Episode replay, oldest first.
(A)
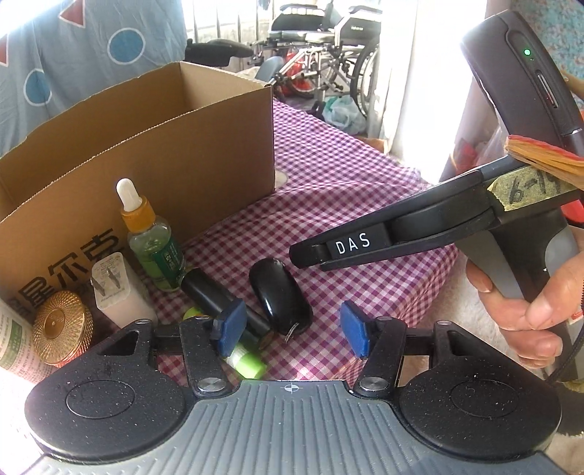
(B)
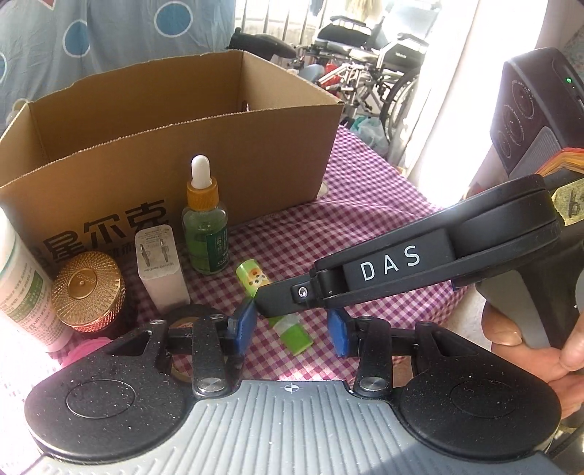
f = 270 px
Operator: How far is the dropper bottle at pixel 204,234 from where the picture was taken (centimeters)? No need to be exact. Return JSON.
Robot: {"estimate_cm": 16}
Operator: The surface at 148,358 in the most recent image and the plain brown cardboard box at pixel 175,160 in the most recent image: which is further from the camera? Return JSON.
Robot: {"estimate": "plain brown cardboard box at pixel 175,160 in the most recent image"}
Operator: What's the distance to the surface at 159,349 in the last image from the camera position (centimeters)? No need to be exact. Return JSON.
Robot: {"estimate_cm": 7}
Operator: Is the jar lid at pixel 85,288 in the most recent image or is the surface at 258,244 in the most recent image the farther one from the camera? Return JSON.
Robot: {"estimate": "surface at 258,244 in the most recent image"}
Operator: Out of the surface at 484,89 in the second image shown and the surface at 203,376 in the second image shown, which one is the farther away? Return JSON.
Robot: {"estimate": "surface at 484,89 in the second image shown"}
